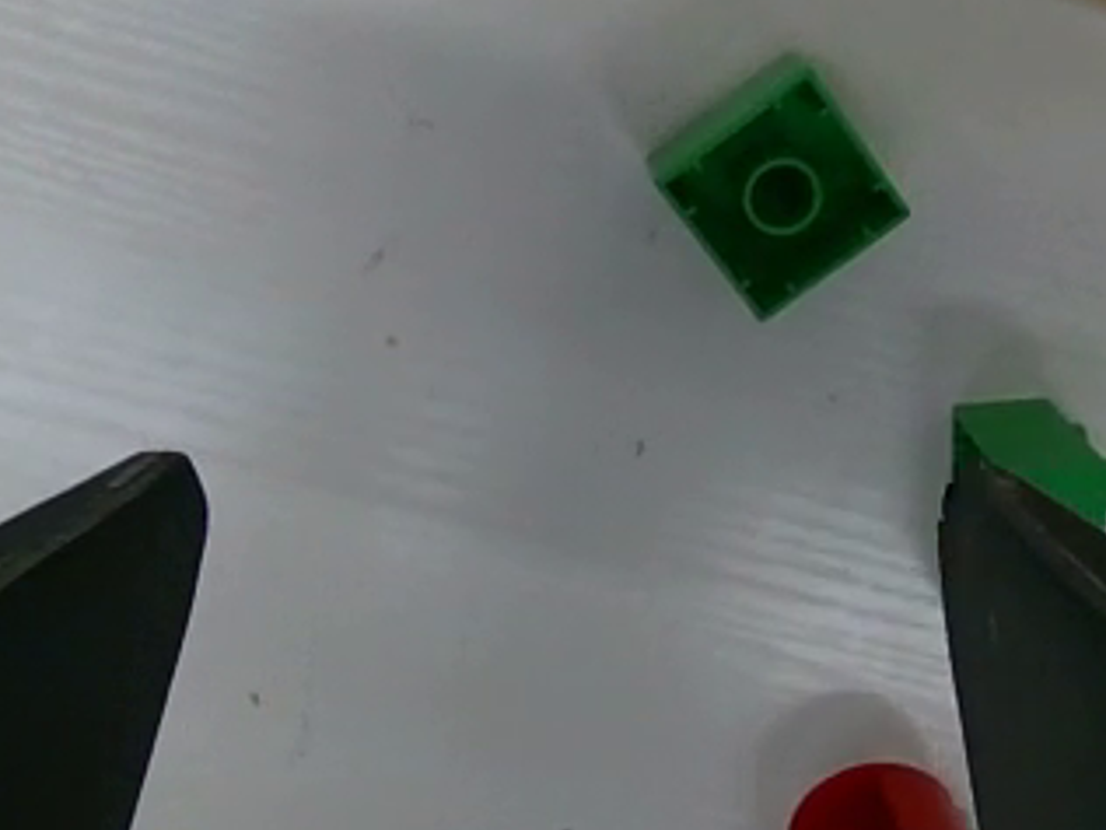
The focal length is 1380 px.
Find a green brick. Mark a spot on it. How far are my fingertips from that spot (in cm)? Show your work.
Where the fingertips would meet: at (545, 496), depth ≈ 14.9 cm
Green brick: at (768, 173), depth ≈ 23.0 cm
Forward = object depth − fingertip depth = 23.0 − 14.9 = 8.1 cm
Right of the fingertips ≈ 3.4 cm
Down from the fingertips ≈ -4.5 cm
Distance = √(forward² + right² + down²) = √(8.1² + 3.4² + (-4.5)²) = 9.9 cm
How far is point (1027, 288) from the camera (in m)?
0.261
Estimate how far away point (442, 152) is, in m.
0.245
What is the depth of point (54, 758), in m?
0.115
